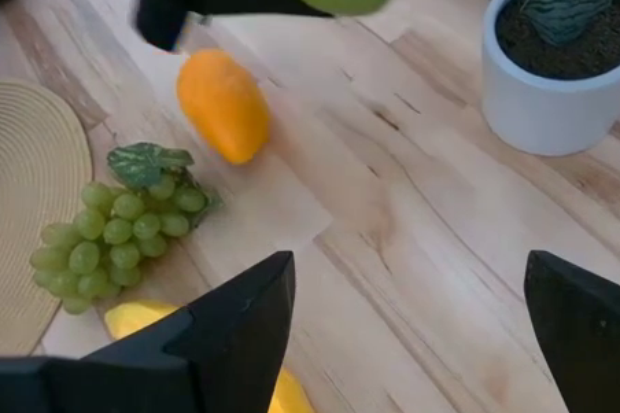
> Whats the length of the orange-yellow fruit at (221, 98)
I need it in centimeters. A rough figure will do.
9cm
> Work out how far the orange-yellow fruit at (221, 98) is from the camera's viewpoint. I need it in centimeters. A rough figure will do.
32cm
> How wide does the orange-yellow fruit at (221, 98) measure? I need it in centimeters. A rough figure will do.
6cm
